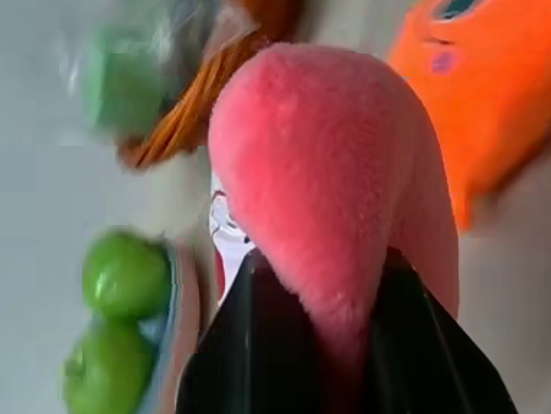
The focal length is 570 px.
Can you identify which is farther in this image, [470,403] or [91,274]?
[91,274]

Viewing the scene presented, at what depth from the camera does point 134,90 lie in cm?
41.9

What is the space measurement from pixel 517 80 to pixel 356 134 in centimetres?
13.7

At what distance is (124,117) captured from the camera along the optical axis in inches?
17.08

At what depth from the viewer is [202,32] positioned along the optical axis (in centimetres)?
37.2

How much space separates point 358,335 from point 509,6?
163mm

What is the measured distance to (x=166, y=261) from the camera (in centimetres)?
40.2

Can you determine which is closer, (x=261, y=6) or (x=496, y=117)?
(x=496, y=117)

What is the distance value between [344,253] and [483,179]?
0.15 metres

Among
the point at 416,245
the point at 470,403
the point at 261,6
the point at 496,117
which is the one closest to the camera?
the point at 470,403

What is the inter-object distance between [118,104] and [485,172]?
0.30m

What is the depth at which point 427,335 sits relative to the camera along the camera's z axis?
0.07 meters

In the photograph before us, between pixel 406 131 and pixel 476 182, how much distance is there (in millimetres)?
132

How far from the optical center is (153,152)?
440 millimetres

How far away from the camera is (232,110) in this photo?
74 mm

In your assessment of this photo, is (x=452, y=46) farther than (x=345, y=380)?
Yes

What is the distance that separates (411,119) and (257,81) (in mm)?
23

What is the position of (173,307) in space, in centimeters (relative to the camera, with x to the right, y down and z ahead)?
(-6.8, 6.8, 38.1)

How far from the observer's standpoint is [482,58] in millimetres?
194

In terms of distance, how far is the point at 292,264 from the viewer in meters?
0.07

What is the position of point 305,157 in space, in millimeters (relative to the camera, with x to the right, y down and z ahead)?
(3, -6, 68)

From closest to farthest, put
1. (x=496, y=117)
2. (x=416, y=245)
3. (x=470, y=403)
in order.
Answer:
(x=470, y=403), (x=416, y=245), (x=496, y=117)

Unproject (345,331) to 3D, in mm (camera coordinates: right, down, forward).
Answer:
(8, 15, 67)
